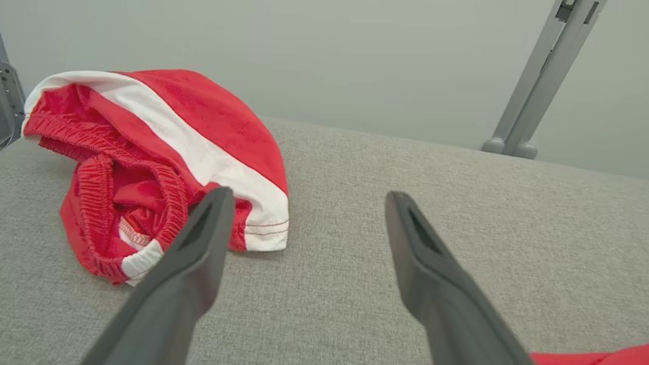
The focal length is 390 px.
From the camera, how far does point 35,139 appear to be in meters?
0.264

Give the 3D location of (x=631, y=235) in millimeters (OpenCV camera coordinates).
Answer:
(259, 45, 335)

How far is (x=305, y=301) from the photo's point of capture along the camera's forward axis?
228 millimetres

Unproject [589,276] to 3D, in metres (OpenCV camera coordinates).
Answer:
(0.189, 0.067, 0.283)

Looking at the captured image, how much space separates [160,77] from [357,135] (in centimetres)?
21.2

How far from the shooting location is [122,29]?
2.076ft

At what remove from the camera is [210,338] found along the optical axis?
202 mm

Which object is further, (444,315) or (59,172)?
(59,172)

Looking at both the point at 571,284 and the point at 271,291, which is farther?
the point at 571,284

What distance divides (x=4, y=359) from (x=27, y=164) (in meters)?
0.188

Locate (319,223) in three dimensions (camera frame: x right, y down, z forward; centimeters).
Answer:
(-0.5, 3.0, 28.1)

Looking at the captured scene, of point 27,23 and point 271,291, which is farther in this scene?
point 27,23

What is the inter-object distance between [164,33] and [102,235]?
1.723 feet

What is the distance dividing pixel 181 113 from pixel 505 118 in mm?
609

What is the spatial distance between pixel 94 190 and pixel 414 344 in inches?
8.48

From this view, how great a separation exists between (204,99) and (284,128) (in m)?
0.121

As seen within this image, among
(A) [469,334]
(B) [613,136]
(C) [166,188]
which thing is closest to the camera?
(A) [469,334]

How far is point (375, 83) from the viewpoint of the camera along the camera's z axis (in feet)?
2.222

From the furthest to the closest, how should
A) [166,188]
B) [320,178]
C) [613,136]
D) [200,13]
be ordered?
[613,136] → [200,13] → [320,178] → [166,188]

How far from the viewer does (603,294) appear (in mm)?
270

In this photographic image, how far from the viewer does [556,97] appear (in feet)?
2.241

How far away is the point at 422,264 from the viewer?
0.260 ft

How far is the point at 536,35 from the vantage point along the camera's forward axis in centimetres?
62.3
